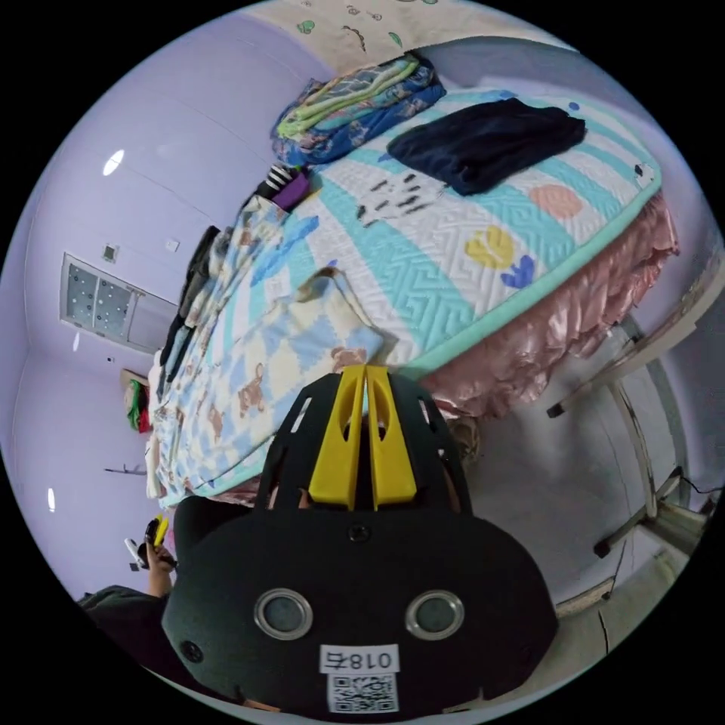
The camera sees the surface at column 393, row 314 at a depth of 212 mm.
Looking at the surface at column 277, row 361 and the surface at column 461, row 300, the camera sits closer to the surface at column 461, row 300.
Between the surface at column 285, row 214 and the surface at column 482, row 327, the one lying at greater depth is the surface at column 285, row 214.
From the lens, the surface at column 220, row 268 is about 603 mm away.
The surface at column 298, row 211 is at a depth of 485 mm.
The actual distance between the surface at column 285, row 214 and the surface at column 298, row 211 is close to 46 mm.
